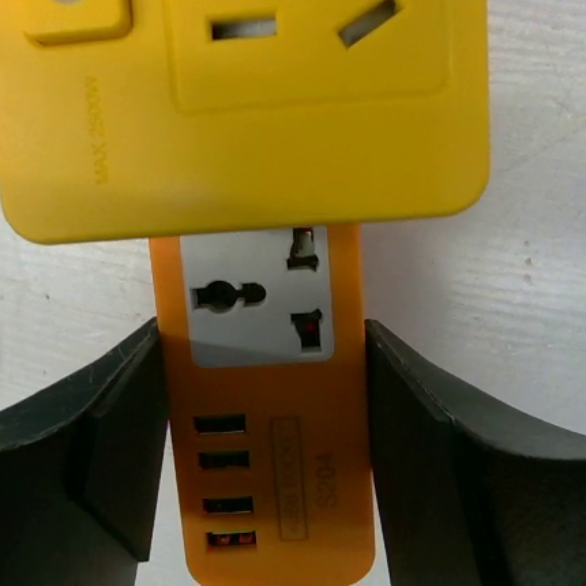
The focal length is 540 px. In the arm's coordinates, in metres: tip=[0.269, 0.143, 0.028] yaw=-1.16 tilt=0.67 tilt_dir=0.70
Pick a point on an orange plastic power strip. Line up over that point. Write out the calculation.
Orange plastic power strip: pixel (275, 504)
Spot straight below the gripper: (267, 331)
Offset right in the picture ≈ 0.008 m
Offset up in the picture ≈ -0.037 m
Picture right, in the arm's axes = (cos(yaw), sin(yaw)) = (cos(-1.16), sin(-1.16)) = (0.399, -0.917)
Picture up, in the arm's axes = (-sin(yaw), cos(yaw)) = (0.917, 0.399)
Move = offset right · picture right + offset up · picture up = 0.008 · (0.399, -0.917) + (-0.037) · (0.917, 0.399) = (-0.031, -0.022) m
Target = tip + move = (0.269, 0.143) + (-0.031, -0.022) = (0.238, 0.121) m
Length of the move = √((-0.031)² + (-0.022)²) = 0.038 m
Lined up to begin with (within 0.02 m)? 0.038 ≥ 0.02, so no
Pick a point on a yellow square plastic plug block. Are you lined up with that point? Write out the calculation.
Yellow square plastic plug block: pixel (235, 82)
Spot straight below the gripper: (267, 331)
Offset right in the picture ≈ 0.007 m (as if seen from straight overhead; perspective puts the point's pixel left of the landing spot)
Offset up in the picture ≈ 0.061 m
Picture right, in the arm's axes = (cos(yaw), sin(yaw)) = (cos(-1.16), sin(-1.16)) = (0.399, -0.917)
Picture up, in the arm's axes = (-sin(yaw), cos(yaw)) = (0.917, 0.399)
Move = offset right · picture right + offset up · picture up = 0.007 · (0.399, -0.917) + 0.061 · (0.917, 0.399) = (0.059, 0.018) m
Target = tip + move = (0.269, 0.143) + (0.059, 0.018) = (0.328, 0.161) m
Length of the move = √(0.059² + 0.018²) = 0.062 m
Lined up (within 0.02 m)? 0.062 ≥ 0.02, so no
